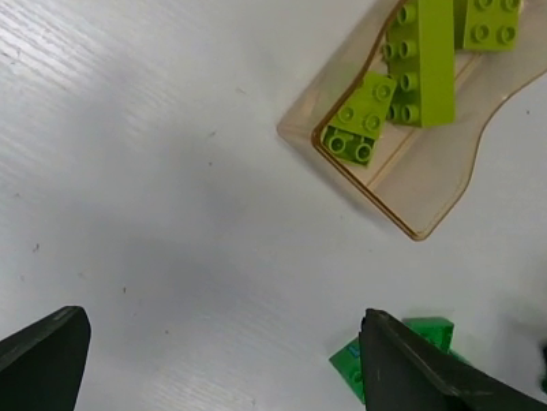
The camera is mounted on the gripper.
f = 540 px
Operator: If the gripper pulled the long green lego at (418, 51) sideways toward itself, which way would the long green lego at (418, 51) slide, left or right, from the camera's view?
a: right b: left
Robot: b
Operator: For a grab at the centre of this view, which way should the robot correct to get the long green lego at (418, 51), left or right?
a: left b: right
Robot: b
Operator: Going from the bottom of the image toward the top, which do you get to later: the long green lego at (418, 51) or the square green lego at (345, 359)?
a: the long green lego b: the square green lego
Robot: a
